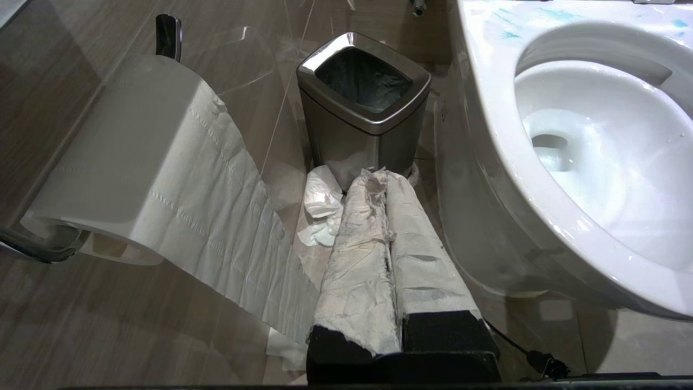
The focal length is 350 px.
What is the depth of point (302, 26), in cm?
73.2
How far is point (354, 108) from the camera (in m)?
0.611
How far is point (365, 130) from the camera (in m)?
0.610
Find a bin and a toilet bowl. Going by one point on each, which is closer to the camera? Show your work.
Bin: at (364, 85), depth ≈ 75.8 cm
Toilet bowl: at (564, 106), depth ≈ 59.9 cm
Depths: 59.9 < 75.8
Answer: toilet bowl
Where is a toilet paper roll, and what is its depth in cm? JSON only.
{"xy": [155, 184], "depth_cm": 17.3}
